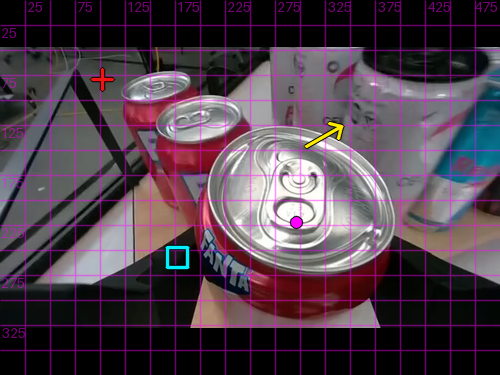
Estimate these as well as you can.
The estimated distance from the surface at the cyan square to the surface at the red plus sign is 329.5 cm.
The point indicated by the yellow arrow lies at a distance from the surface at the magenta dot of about 14.6 cm.
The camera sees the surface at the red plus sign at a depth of 269.5 cm.
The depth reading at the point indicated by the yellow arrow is 19.0 cm.
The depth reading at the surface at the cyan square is 7.3 cm.
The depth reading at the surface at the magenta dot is 6.8 cm.
